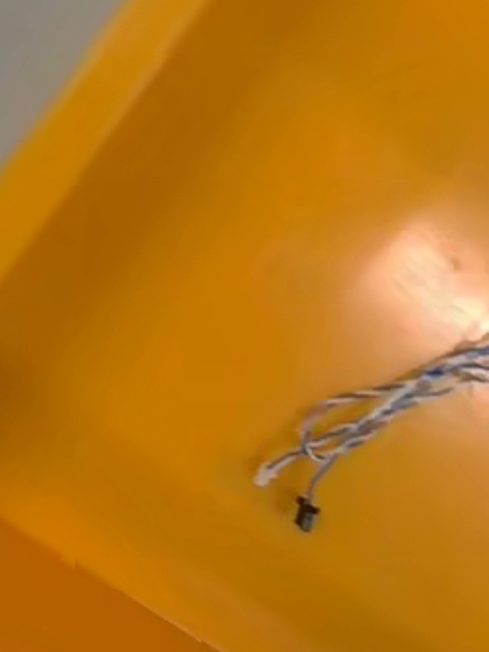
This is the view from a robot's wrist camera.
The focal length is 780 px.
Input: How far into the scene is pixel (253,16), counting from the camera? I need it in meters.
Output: Close to 0.254 metres.
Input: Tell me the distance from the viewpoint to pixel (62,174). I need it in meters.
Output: It's about 0.193 metres away.
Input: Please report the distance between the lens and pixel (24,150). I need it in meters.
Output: 0.190 metres from the camera.
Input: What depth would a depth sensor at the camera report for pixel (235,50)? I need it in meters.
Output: I'd estimate 0.256 metres.
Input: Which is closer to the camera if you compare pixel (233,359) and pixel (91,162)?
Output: That's pixel (91,162).
